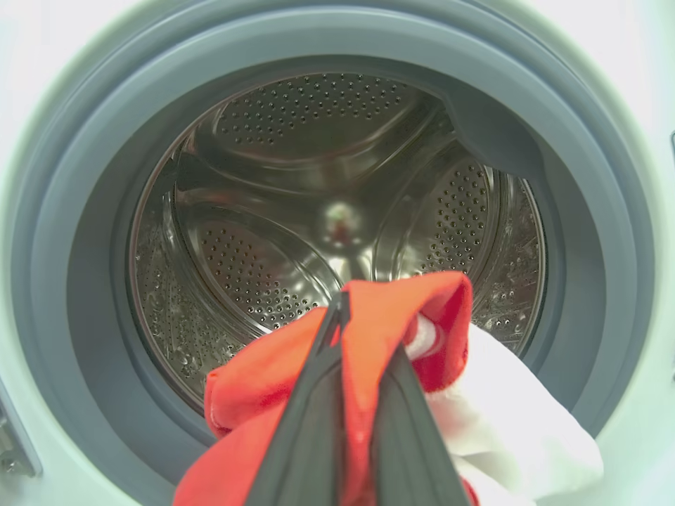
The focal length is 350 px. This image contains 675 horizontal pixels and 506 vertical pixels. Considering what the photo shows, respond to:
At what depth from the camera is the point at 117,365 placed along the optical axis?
0.206 meters

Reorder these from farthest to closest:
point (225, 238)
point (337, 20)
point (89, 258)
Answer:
point (225, 238), point (89, 258), point (337, 20)

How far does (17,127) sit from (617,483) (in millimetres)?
368

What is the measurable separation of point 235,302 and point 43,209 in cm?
30.8

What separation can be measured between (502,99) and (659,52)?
0.066 metres

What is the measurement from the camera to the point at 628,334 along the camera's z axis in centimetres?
16.3

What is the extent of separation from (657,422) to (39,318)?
1.104 ft

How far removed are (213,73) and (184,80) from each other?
0.037ft

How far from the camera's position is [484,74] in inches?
4.92

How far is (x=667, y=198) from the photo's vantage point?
0.144 meters

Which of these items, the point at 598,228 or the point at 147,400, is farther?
the point at 147,400

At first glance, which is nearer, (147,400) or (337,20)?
(337,20)

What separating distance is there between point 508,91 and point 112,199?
0.595 ft

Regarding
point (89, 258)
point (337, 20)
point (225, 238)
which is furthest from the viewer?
point (225, 238)

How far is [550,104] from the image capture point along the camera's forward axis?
0.127m

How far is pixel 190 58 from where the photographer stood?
12.9 centimetres

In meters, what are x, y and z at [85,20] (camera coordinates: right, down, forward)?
(-0.093, -0.086, 0.126)

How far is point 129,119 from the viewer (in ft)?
0.453

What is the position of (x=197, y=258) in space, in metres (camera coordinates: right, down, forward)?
(-0.166, 0.007, 0.422)

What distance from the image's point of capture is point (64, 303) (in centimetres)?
17.0

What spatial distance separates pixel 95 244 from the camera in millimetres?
176

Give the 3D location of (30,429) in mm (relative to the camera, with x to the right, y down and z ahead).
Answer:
(-170, 98, 194)

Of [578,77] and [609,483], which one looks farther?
[609,483]
